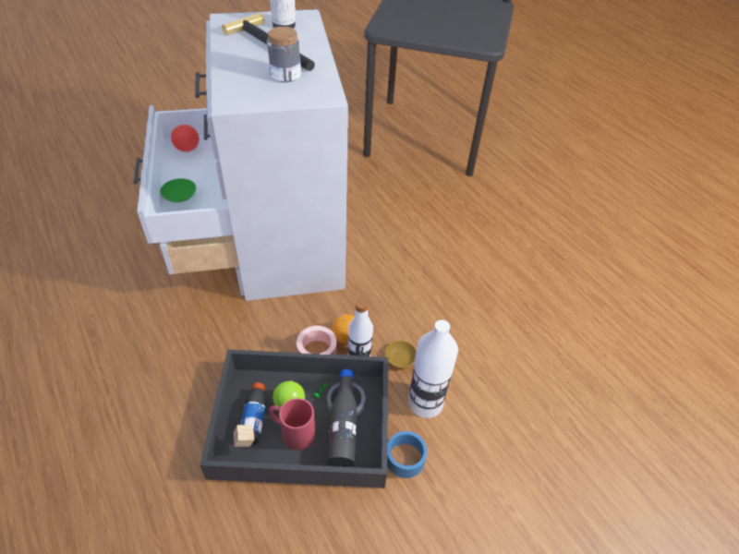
In this image, the depth of the cube near (243, 436) is roughly 1.3 m.
Comparing how far the hammer near (259, 33) and the point at (114, 264) are from the camera, the farther is the point at (114, 264).
The point at (568, 83) has a depth from the camera of 2.5 m.
The photo places the point at (194, 240) at a depth of 1.6 m.
The distance between the camera and the bottle near (432, 371) comes out to 1.3 m.
The bowl near (401, 354) is at a depth of 1.5 m.
The 3D distance between the point at (320, 416) and the bowl near (401, 354) comes to 0.3 m.
From where the picture was taken, the point at (248, 258) is about 1.5 m away.
